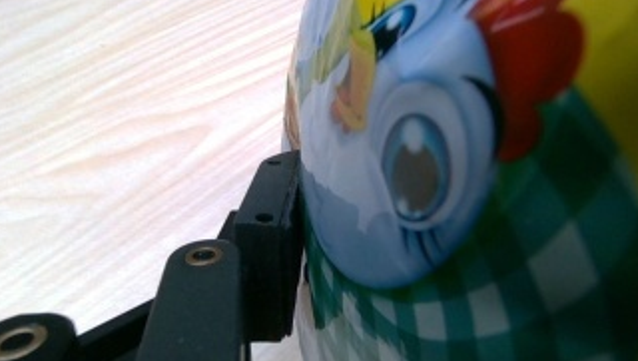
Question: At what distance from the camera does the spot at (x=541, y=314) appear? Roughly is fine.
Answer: 2 inches from the camera.

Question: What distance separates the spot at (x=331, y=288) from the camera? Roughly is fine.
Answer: Somewhere near 3 inches.

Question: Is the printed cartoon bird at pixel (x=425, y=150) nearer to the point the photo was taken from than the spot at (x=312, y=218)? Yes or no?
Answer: Yes

